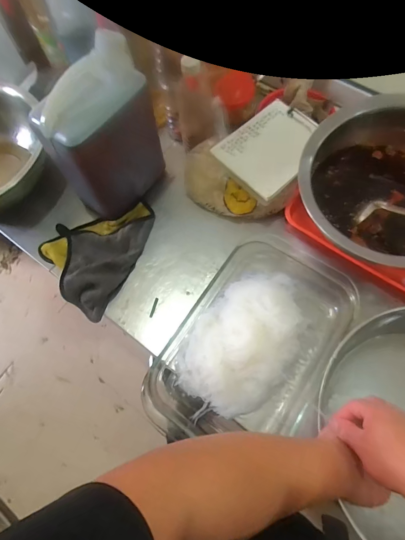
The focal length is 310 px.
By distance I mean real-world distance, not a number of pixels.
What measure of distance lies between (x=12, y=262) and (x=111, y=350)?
66.2 cm

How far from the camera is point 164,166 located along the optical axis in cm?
70.9

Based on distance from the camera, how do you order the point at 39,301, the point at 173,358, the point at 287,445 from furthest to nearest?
the point at 39,301 → the point at 173,358 → the point at 287,445

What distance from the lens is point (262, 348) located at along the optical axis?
1.696 feet

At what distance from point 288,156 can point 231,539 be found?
60.1 cm

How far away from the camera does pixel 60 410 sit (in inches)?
51.18

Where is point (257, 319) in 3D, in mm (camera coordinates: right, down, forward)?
(93, 84, 529)

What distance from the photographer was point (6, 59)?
2.713ft

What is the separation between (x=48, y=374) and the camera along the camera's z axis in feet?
4.399

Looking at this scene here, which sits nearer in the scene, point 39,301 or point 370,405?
point 370,405

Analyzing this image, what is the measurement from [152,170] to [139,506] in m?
0.591

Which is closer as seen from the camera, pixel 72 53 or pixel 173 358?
pixel 173 358

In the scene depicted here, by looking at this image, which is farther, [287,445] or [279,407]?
[279,407]

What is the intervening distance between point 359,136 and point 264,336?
1.421 ft

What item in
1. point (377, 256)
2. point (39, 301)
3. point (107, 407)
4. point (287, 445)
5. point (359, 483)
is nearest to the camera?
point (287, 445)

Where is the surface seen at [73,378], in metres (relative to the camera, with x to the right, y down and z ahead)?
(-0.549, 0.462, 1.333)

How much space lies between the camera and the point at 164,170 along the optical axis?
2.317ft

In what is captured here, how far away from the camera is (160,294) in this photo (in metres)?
0.621

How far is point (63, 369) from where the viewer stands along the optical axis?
1.352 m

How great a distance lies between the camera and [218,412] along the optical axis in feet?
1.688

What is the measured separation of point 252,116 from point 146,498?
2.219 feet

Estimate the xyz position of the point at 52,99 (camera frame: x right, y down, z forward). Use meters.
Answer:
(-0.219, -0.248, 0.456)

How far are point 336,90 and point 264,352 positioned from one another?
601 millimetres
